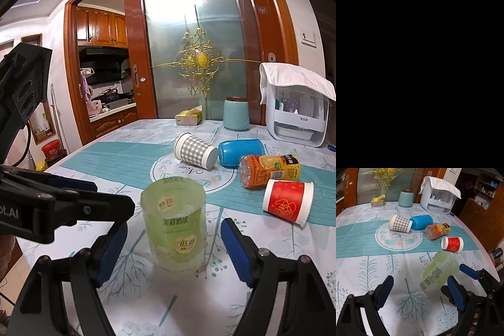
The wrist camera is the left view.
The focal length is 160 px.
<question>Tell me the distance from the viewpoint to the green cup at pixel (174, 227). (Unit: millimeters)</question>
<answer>It's about 111 millimeters away.</answer>
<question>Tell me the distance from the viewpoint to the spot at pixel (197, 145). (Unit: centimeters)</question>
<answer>Close to 34.0 centimeters.</answer>
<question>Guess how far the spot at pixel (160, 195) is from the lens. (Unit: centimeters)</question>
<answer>I'd estimate 13.2 centimeters.</answer>
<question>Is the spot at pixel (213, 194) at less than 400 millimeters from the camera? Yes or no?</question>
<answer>yes</answer>
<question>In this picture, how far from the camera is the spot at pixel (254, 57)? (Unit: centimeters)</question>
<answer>Roughly 54.0 centimeters.</answer>
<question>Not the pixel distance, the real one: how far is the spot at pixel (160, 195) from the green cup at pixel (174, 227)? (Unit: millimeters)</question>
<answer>About 31 millimeters apart.</answer>
